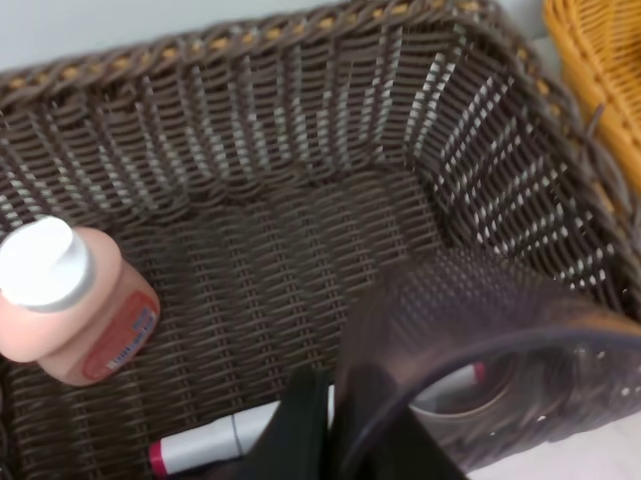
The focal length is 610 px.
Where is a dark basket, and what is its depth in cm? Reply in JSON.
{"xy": [263, 162], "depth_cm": 31.8}
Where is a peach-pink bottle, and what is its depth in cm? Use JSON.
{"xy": [78, 312], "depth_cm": 21.2}
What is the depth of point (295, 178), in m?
0.33
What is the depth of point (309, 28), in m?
0.27
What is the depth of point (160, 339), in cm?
30.0
